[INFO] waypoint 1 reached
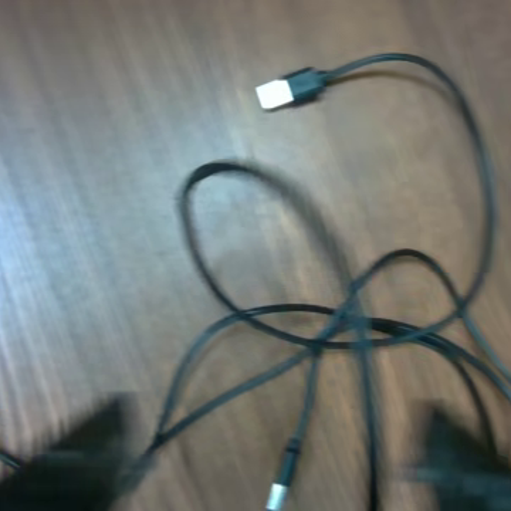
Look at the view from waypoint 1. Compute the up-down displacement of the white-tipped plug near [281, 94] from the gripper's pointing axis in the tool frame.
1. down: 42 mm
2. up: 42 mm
2. up: 42 mm
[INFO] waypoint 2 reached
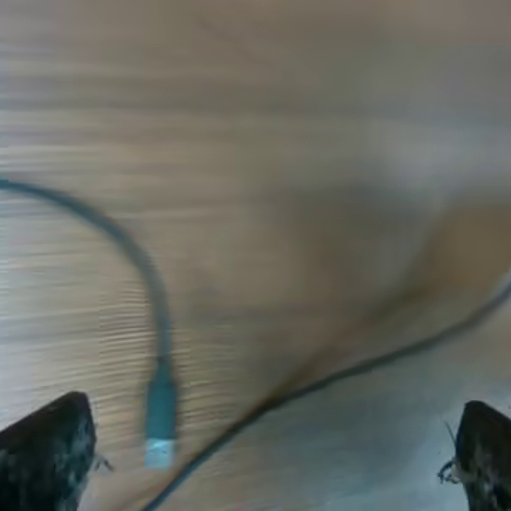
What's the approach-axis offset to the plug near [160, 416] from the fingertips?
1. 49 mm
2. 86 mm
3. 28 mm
2. 86 mm
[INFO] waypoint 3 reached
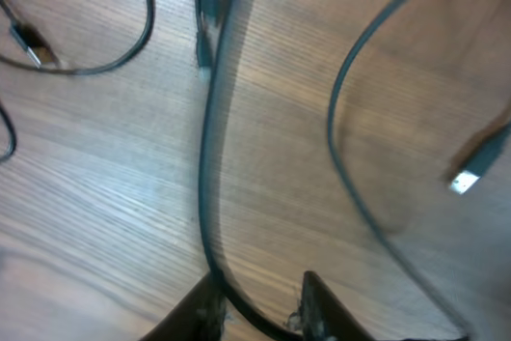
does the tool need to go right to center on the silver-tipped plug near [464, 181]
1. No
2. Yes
2. Yes
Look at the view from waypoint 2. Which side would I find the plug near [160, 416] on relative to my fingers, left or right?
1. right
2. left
2. left
